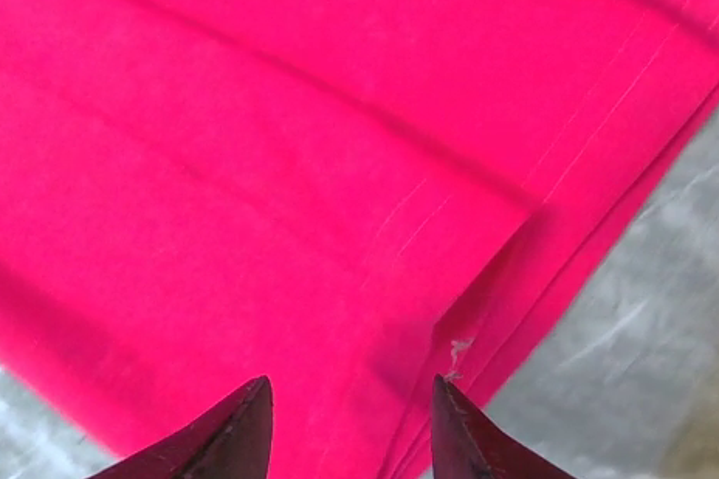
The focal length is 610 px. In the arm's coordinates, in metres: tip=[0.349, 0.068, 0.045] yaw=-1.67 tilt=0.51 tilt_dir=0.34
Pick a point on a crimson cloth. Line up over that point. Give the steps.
Crimson cloth: at (177, 174)
Where the gripper would land: (375, 344)
Gap right in the image ≈ -0.056 m
Gap up in the image ≈ 0.046 m
Image right, in the arm's axes = (cos(yaw), sin(yaw)) = (cos(-1.67), sin(-1.67)) = (-0.099, -0.995)
Image up, in the arm's axes = (-sin(yaw), cos(yaw)) = (0.995, -0.099)
Move = gap right * image right + gap up * image up = -0.056 * (-0.099, -0.995) + 0.046 * (0.995, -0.099) = (0.051, 0.051) m
Goal = tip + move = (0.349, 0.068) + (0.051, 0.051) = (0.400, 0.119) m
Distance to move = sqrt(0.051^2 + 0.051^2) = 0.072 m
Already lined up (within 0.02 m)? 0.072 >= 0.02, so no
